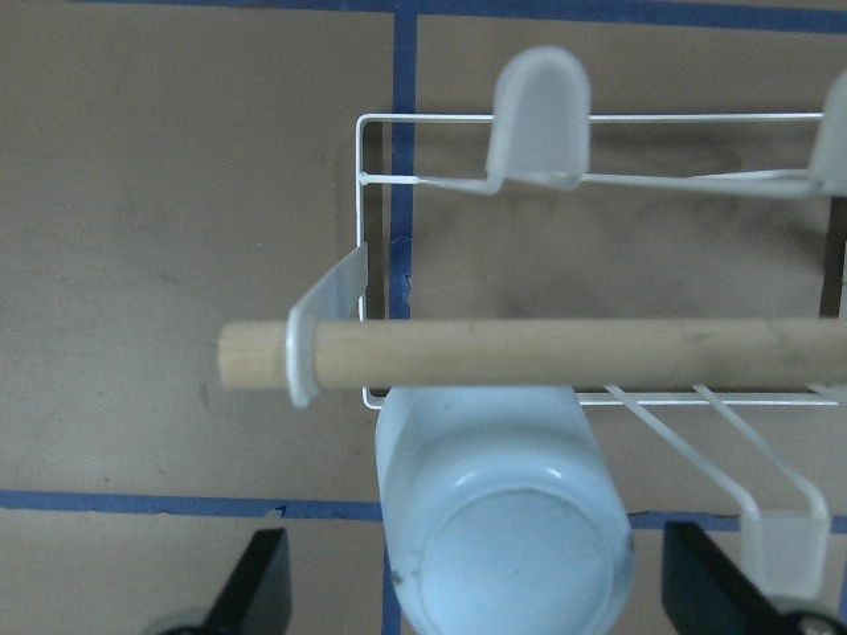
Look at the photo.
Prompt: how much distance between gripper fingers and the wooden bar at [530, 352]
Response: 6.7cm.

